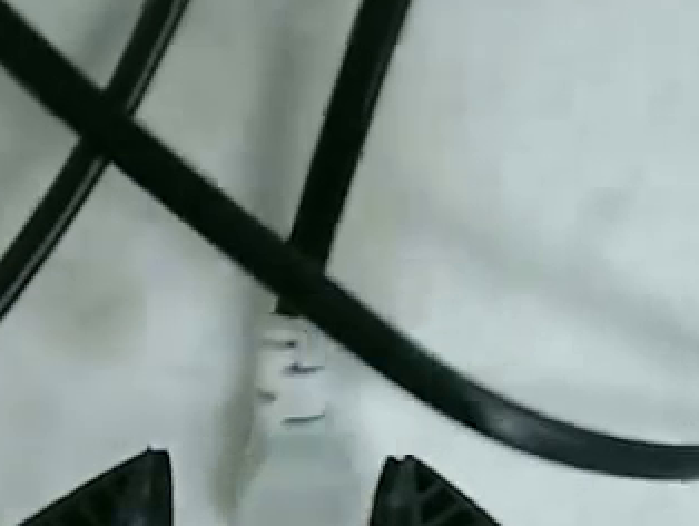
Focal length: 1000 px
In camera coordinates, the white tabletop at (664,99) has a depth of 12.1 cm.
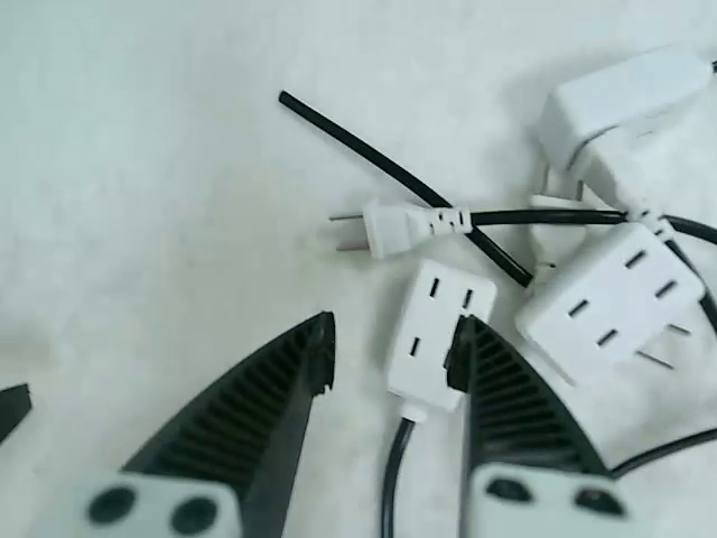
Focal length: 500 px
In camera coordinates, the loose two-prong plug at (387,231) has a depth of 19.0 cm.
